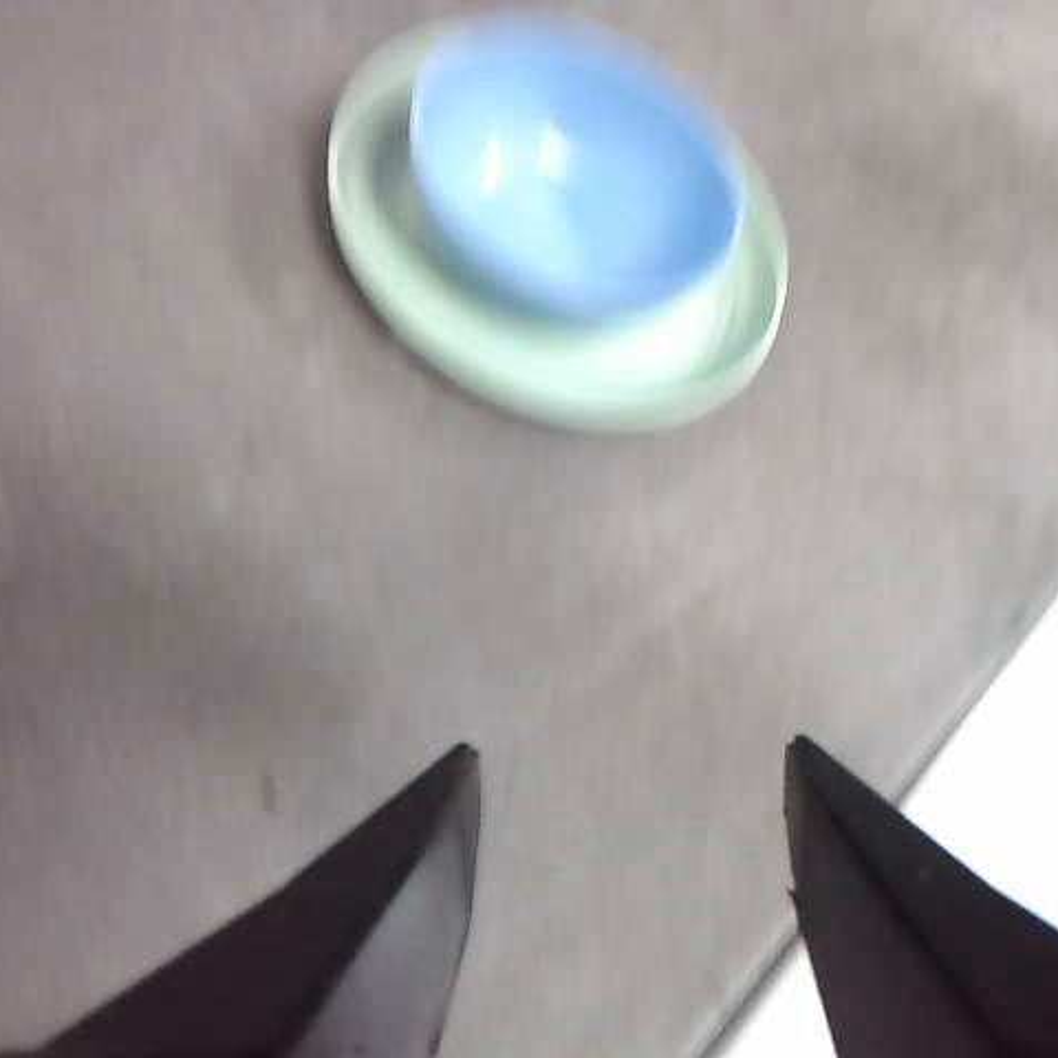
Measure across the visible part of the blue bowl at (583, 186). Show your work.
Actual span: about 13.5 cm
Opposite edges: (442, 45), (686, 288)
Apparent span = sqrt((686 - 442)^2 + (288 - 45)^2) = 344 px
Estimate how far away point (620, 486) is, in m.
0.405
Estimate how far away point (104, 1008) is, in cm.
7.2
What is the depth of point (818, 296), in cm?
49.4
